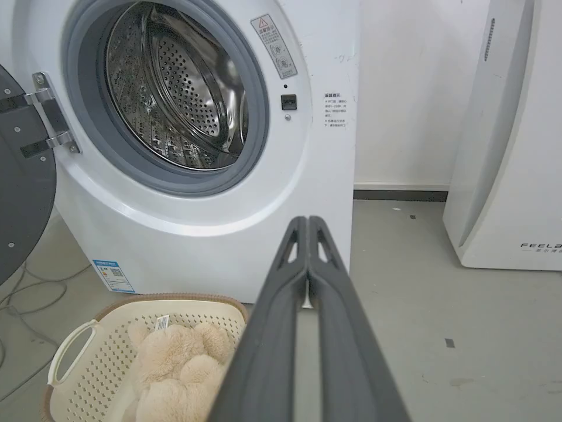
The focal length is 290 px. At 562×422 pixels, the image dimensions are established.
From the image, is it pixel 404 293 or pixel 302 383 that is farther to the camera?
pixel 404 293

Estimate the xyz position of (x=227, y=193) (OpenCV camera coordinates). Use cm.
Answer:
(-9.6, -3.3, 52.9)

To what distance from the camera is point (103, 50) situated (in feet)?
1.586

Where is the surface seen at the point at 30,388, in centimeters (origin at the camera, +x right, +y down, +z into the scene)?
(-51.4, 36.4, 60.0)

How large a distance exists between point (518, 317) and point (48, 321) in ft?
3.680

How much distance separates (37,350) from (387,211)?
1026 mm

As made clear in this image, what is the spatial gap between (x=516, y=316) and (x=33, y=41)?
104.1 centimetres

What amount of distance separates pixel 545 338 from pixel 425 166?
564 millimetres

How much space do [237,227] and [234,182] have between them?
9.0 cm

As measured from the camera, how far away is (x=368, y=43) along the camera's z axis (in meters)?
0.765

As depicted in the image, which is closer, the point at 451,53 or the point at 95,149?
the point at 95,149

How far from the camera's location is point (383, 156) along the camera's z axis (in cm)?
93.4

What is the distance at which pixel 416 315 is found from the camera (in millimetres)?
635

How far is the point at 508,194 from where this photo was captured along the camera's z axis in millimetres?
562

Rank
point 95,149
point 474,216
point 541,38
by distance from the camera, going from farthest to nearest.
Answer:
point 474,216
point 95,149
point 541,38

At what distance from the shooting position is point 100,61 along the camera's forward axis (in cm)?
49.1

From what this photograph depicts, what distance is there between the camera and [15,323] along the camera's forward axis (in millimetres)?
754

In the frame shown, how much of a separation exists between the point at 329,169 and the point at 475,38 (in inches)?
25.28

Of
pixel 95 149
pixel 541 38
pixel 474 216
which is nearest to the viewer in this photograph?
pixel 541 38

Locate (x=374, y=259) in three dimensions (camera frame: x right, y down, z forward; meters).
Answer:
(0.265, 0.135, 0.796)

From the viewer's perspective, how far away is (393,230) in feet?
2.924

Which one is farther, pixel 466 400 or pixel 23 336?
pixel 23 336

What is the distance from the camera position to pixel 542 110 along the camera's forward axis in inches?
18.00
